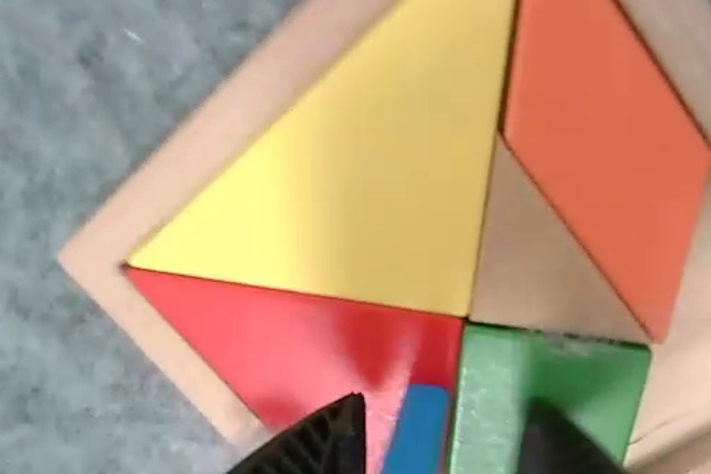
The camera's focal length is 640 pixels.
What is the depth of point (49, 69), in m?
0.126
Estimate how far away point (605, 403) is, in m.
0.123
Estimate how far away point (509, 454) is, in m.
0.130
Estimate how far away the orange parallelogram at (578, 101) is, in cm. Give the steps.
Real span ≈ 5.1 cm
Opposite edges: (517, 8), (684, 262)
Apparent span = √((684 − 517)² + (262 − 8)²) = 304 px
Distance from the camera = focal length × real span / apparent span = 640 × 5.1 / 304 = 10.7 cm
